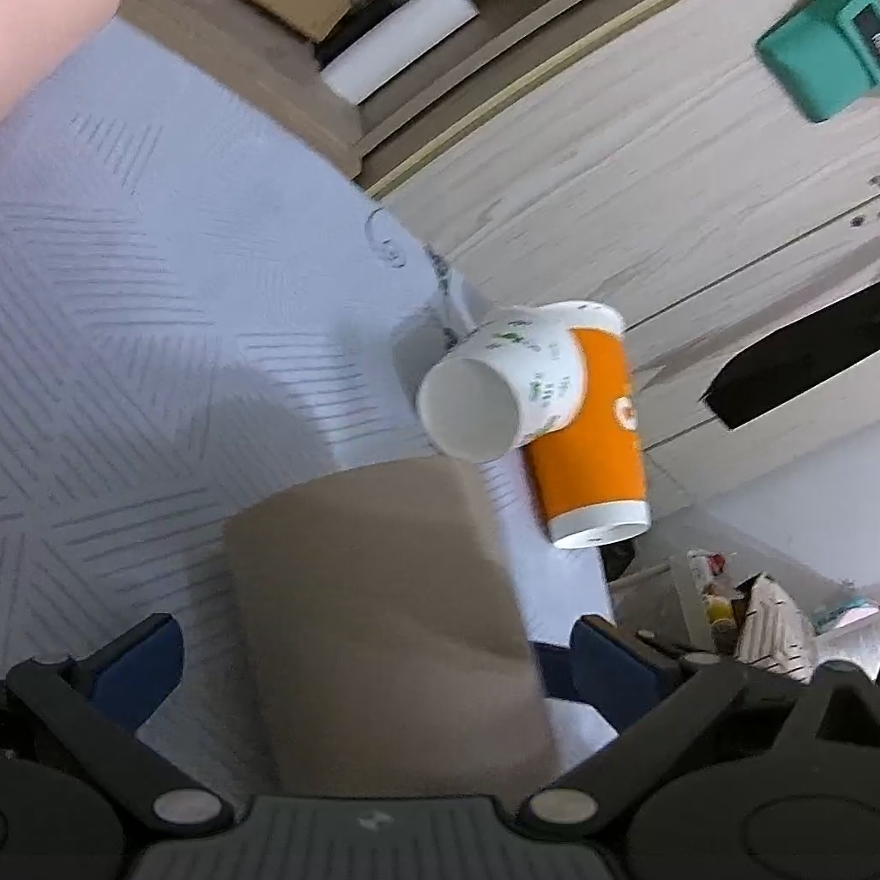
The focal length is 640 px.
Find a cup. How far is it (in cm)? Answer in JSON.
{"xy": [532, 371], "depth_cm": 28.5}
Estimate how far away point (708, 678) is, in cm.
8.4
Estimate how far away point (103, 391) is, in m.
0.174
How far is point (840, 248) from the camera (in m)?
0.633
